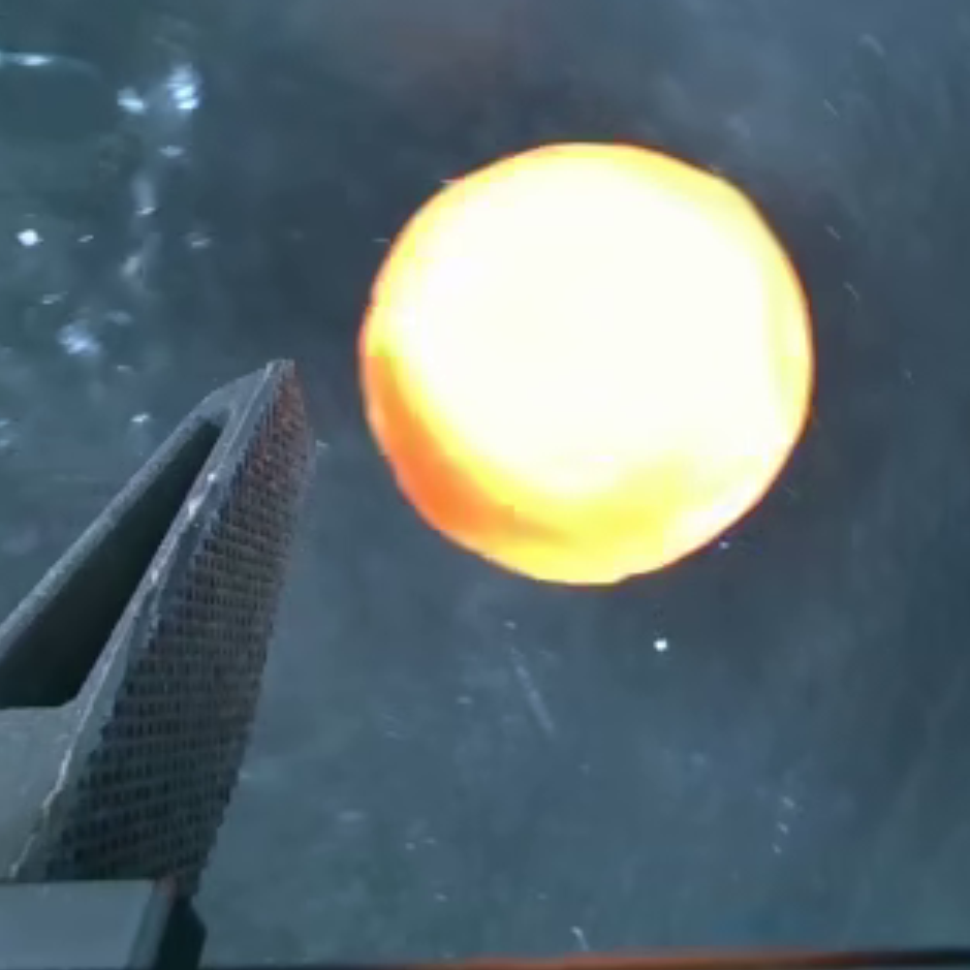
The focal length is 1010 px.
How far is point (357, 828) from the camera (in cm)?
20.0
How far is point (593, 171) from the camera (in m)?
0.137
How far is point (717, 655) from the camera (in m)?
0.208
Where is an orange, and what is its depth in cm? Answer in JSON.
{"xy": [584, 336], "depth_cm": 13.1}
